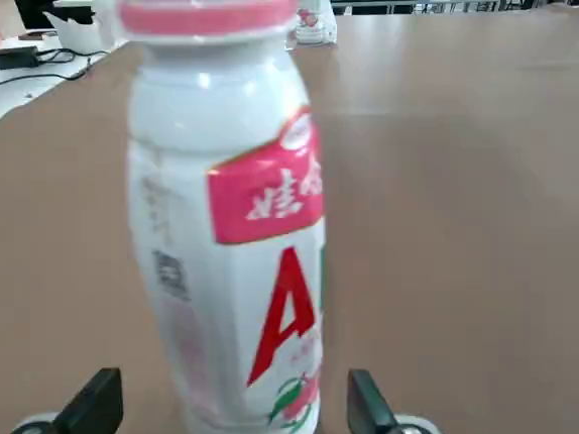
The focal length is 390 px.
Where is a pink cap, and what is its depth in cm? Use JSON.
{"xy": [145, 17], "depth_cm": 7.5}
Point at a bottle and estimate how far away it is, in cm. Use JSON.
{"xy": [226, 189], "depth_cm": 8.7}
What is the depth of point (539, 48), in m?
0.723
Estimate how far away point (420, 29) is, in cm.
90.8
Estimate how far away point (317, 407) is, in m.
0.175
